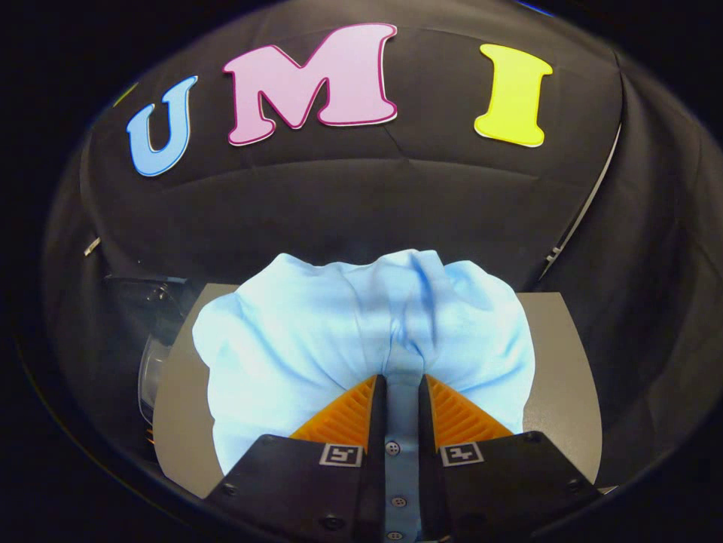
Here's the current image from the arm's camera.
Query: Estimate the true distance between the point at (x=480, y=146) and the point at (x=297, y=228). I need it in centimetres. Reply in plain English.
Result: distance from the point at (x=480, y=146) to the point at (x=297, y=228) is roughly 47.0 centimeters
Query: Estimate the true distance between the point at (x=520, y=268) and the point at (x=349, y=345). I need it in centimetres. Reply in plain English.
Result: distance from the point at (x=520, y=268) to the point at (x=349, y=345) is roughly 68.5 centimeters
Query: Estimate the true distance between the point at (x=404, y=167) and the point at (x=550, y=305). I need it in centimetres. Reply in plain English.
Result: distance from the point at (x=404, y=167) to the point at (x=550, y=305) is roughly 40.6 centimeters
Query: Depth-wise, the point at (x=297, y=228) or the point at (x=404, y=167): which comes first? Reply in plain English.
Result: Measured from the camera, the closer of the point at (x=297, y=228) and the point at (x=404, y=167) is the point at (x=404, y=167).
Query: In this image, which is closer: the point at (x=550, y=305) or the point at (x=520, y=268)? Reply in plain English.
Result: Comparing how far the point at (x=550, y=305) and the point at (x=520, y=268) are from the camera, the nearer is the point at (x=550, y=305).
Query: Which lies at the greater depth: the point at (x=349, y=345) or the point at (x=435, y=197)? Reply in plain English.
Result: Looking at the point at (x=349, y=345) and the point at (x=435, y=197), the one further back is the point at (x=435, y=197).
